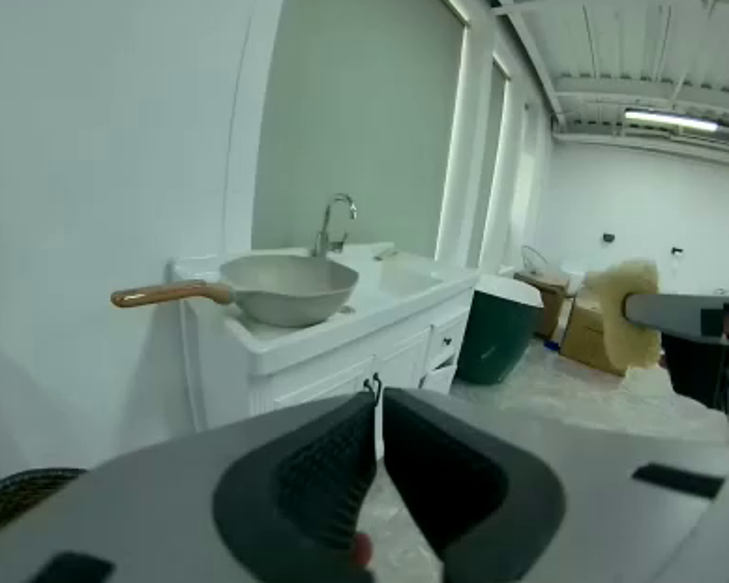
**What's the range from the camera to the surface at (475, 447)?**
2.7 in from the camera.

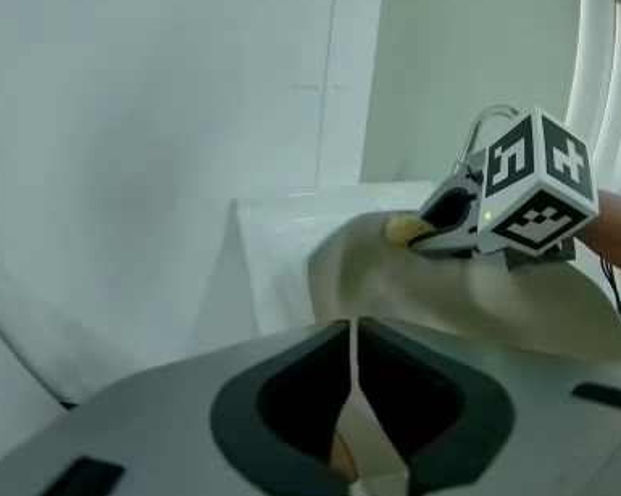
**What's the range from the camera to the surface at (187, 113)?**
13.6 in from the camera.

